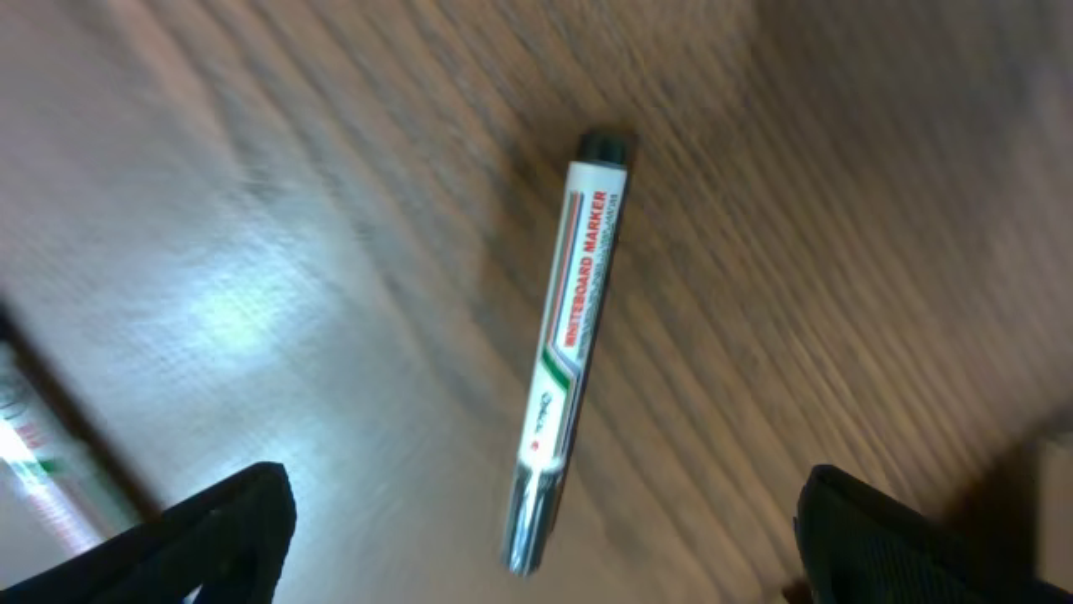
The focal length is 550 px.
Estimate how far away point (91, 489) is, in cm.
16.3
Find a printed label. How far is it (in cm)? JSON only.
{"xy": [594, 182], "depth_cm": 14.4}
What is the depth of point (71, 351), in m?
0.16
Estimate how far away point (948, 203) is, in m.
0.17
